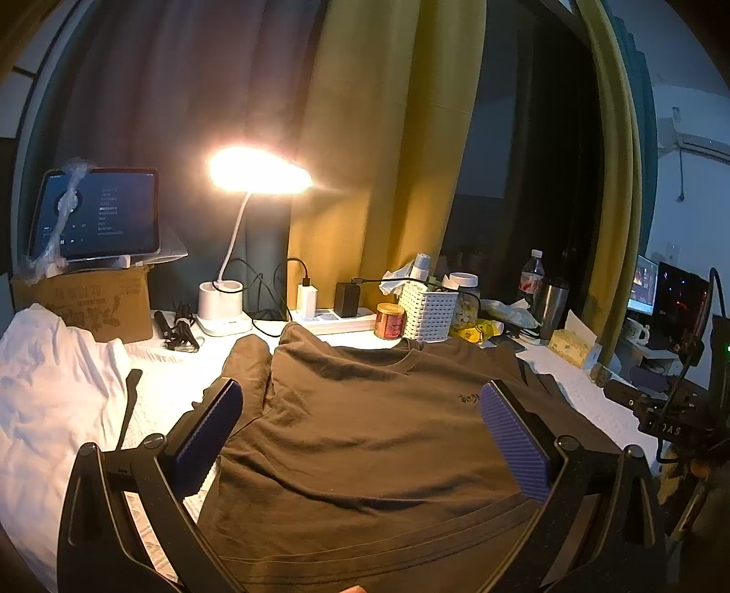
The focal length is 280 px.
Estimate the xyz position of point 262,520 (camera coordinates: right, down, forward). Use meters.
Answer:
(-0.085, 0.184, 0.170)

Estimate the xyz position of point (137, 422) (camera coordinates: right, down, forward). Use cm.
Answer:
(-25.5, 13.8, 21.7)

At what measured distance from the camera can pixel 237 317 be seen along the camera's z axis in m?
0.507

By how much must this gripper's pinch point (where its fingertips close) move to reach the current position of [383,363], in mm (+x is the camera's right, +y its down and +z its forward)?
(32, 70, 326)

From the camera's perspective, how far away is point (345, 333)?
1.844 ft

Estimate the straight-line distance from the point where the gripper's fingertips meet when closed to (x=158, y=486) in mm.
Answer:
101

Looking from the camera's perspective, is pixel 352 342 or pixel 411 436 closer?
pixel 411 436

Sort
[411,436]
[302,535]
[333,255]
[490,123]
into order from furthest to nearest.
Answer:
1. [490,123]
2. [333,255]
3. [411,436]
4. [302,535]

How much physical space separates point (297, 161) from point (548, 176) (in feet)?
3.456

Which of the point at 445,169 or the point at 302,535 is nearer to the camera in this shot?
the point at 302,535

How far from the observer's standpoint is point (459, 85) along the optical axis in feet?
1.339

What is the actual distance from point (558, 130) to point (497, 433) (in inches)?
53.24

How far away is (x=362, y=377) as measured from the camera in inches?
15.82

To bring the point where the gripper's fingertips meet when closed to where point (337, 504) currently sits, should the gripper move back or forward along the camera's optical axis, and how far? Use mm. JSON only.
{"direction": "forward", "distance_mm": 72}

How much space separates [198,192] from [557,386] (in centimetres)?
72.8

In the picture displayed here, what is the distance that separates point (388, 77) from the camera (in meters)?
0.370

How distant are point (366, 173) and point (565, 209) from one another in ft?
3.078

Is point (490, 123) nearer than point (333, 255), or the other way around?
point (333, 255)

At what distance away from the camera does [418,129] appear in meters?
0.495

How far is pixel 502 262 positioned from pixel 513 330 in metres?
0.503

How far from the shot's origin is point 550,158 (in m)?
0.891

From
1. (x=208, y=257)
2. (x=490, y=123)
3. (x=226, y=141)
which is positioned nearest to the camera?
(x=226, y=141)

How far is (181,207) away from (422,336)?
524 millimetres

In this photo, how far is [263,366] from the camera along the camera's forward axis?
1.140ft

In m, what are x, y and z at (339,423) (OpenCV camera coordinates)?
(-0.029, 0.147, 0.312)

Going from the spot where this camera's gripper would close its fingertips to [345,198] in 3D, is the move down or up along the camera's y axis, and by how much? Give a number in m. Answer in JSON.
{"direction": "up", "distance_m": 0.226}

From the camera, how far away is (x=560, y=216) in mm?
919
